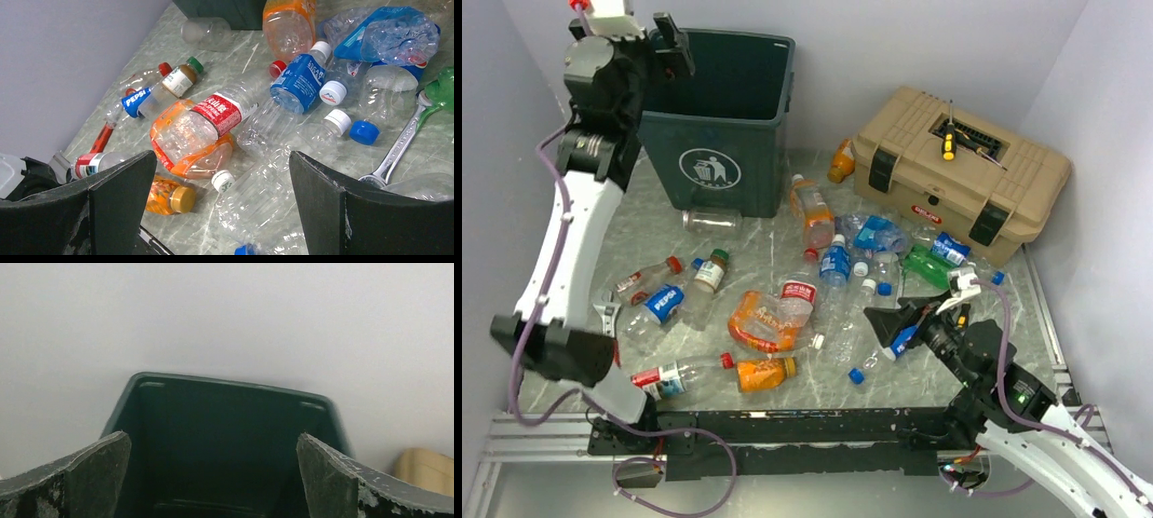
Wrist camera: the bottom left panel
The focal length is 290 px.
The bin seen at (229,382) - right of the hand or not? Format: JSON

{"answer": true}

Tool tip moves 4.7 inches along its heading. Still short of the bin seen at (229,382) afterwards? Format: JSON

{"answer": true}

